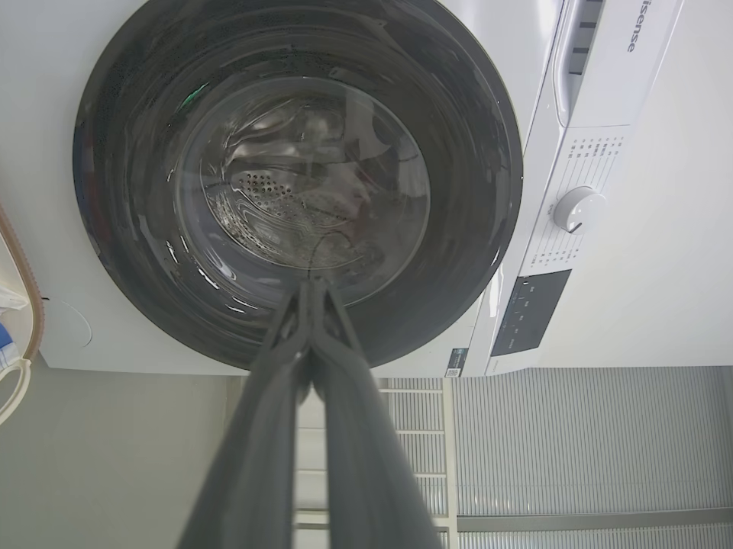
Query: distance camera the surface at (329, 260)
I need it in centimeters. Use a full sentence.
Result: The camera sees the surface at (329, 260) at a depth of 52.6 cm.
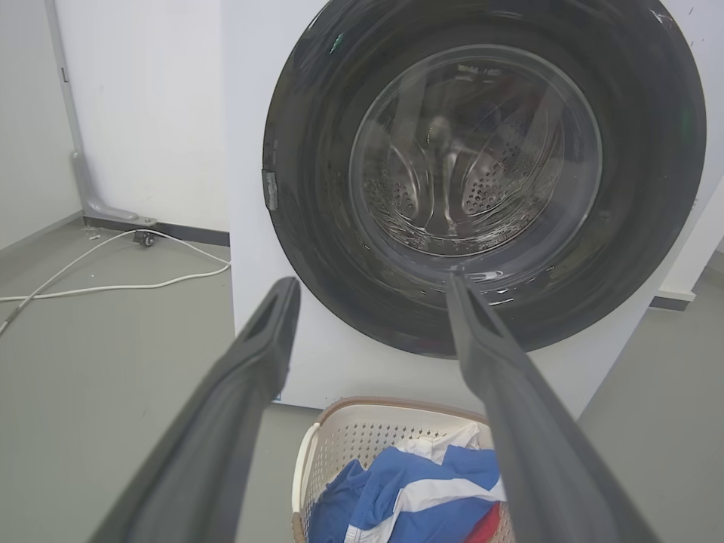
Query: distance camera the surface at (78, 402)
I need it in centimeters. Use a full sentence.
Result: The camera sees the surface at (78, 402) at a depth of 69.1 cm.
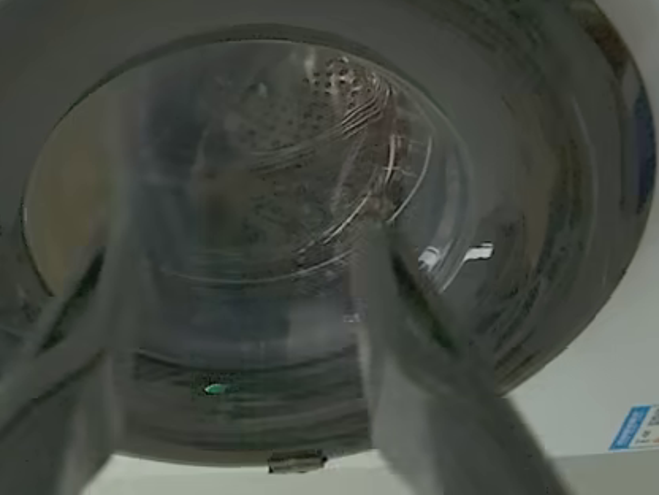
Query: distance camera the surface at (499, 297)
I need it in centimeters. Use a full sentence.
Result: The camera sees the surface at (499, 297) at a depth of 56.6 cm.
